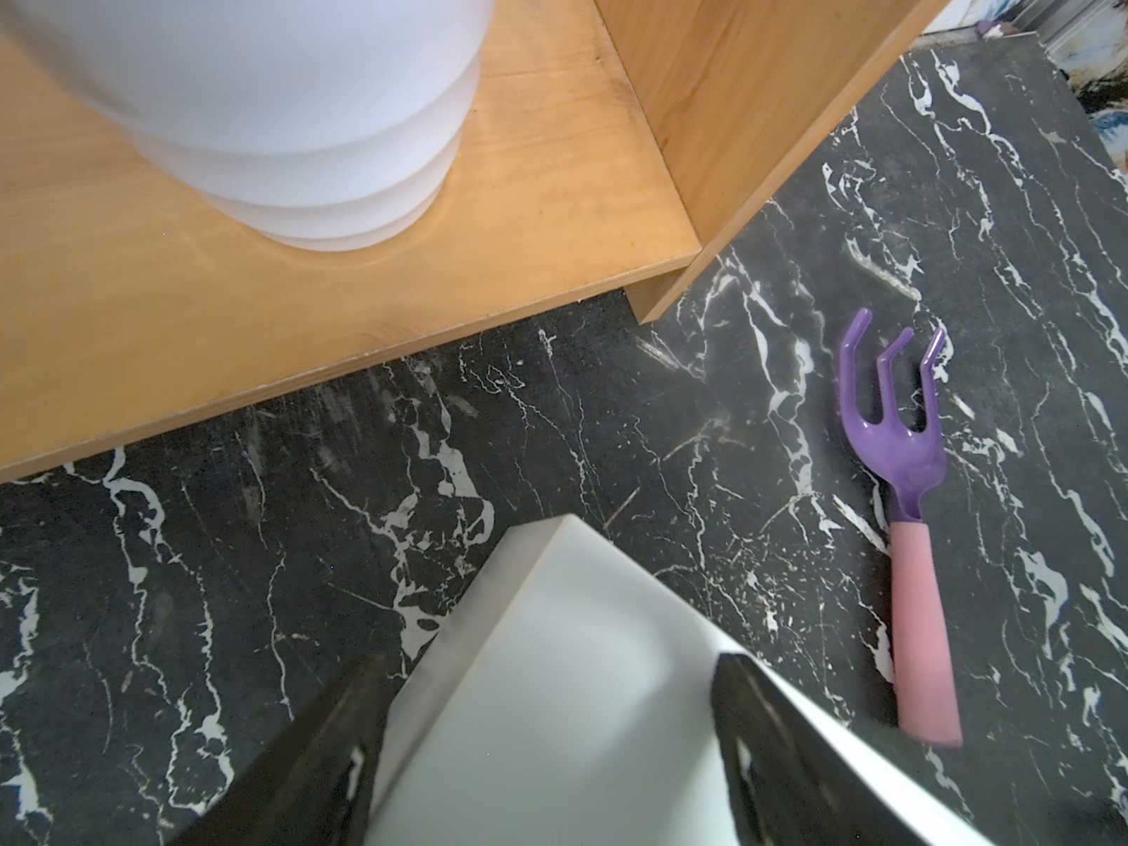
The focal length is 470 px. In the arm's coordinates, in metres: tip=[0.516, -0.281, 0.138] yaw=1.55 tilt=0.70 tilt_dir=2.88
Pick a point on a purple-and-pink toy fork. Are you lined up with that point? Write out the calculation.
Purple-and-pink toy fork: pixel (904, 453)
Spot straight below the gripper: (499, 591)
Gap right in the picture ≈ 0.228 m
Gap up in the picture ≈ 0.064 m
Picture right, in the arm's axes = (cos(yaw), sin(yaw)) = (cos(1.55), sin(1.55)) = (0.021, 1.000)
Picture up, in the arm's axes = (-sin(yaw), cos(yaw)) = (-1.000, 0.021)
Move = gap right × picture right + gap up × picture up = 0.228 × (0.021, 1.000) + 0.064 × (-1.000, 0.021) = (-0.059, 0.229) m
Target = tip + move = (0.516, -0.281) + (-0.059, 0.229) = (0.457, -0.052) m
Length of the move = √((-0.059)² + 0.229²) = 0.236 m
Lined up (within 0.02 m)? 0.236 ≥ 0.02, so no
